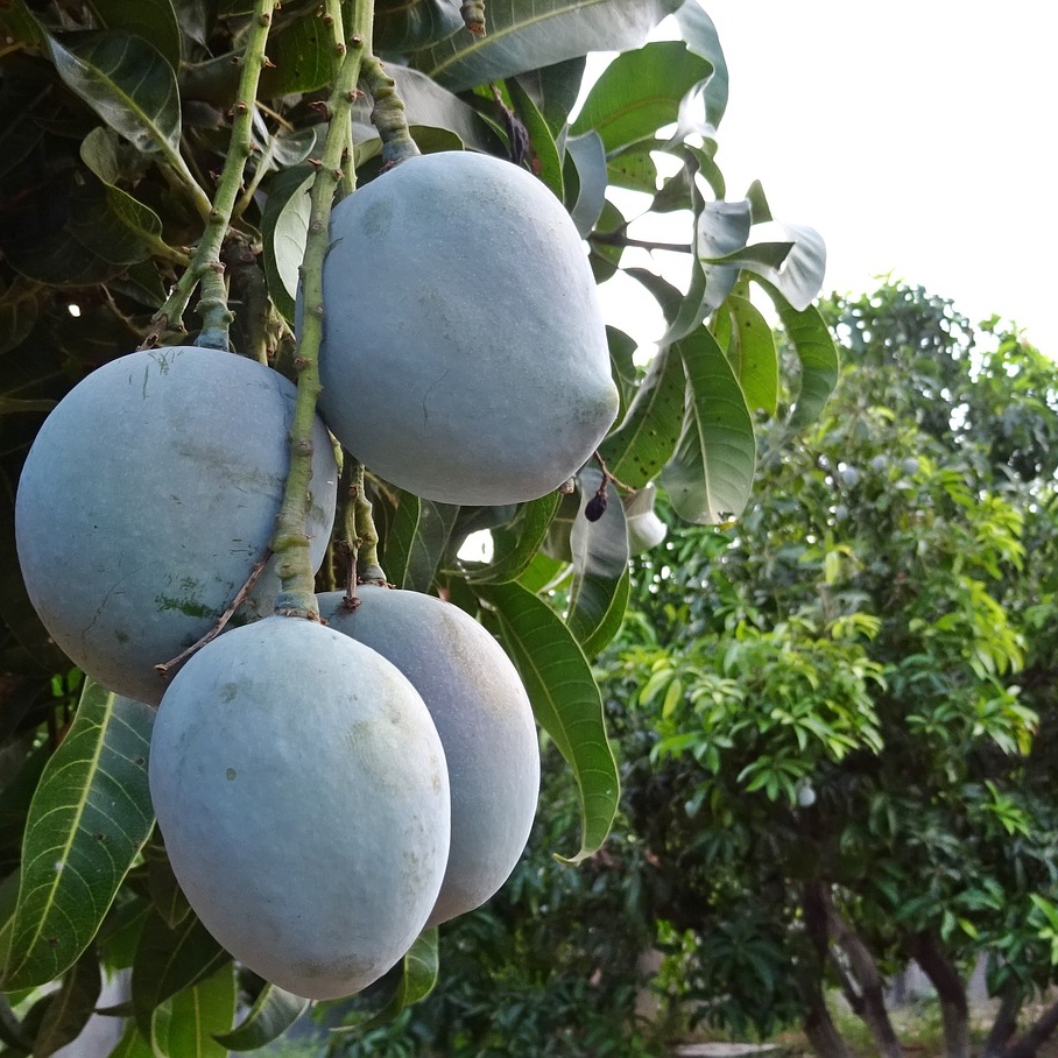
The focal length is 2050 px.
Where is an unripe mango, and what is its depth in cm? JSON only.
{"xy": [302, 804], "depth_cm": 53.3}
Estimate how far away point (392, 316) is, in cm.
58.0
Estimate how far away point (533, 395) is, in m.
0.58
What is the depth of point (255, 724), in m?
0.54
